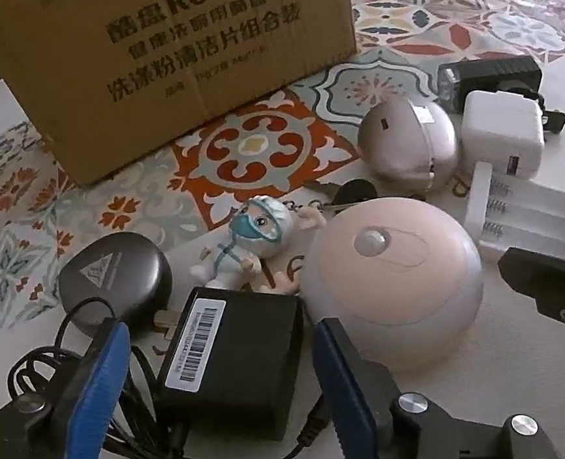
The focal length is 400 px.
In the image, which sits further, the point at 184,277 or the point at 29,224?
the point at 29,224

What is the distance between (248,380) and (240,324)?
0.071ft

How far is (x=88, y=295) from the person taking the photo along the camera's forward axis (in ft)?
0.52

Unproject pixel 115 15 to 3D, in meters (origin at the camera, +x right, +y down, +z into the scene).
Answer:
(-0.087, -0.118, 0.182)

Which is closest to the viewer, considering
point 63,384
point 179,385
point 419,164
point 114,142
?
point 63,384

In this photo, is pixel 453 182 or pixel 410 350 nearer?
pixel 410 350

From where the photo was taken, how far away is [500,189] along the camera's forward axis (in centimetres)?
17.4

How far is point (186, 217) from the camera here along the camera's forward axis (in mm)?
215

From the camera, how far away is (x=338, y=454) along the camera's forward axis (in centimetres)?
12.5

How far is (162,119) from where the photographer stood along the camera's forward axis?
0.24m

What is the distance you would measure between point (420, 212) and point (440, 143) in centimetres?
4.9

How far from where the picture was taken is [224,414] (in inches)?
4.53

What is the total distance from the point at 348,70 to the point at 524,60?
0.13 m

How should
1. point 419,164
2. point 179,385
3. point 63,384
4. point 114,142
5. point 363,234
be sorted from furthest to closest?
point 114,142
point 419,164
point 363,234
point 179,385
point 63,384

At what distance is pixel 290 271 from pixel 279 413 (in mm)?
71

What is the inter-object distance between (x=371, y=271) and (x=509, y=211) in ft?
0.29

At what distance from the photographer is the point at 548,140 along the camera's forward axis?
19.6 centimetres

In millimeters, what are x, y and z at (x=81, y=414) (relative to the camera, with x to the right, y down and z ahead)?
(-40, 39, 69)

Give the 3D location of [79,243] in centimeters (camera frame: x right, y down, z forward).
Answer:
(-12.2, 0.9, 22.0)

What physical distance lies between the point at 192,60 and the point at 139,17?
0.04 meters

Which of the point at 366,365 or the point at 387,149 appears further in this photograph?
the point at 387,149

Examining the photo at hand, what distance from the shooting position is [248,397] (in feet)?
0.38

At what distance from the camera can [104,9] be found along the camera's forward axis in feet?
0.58
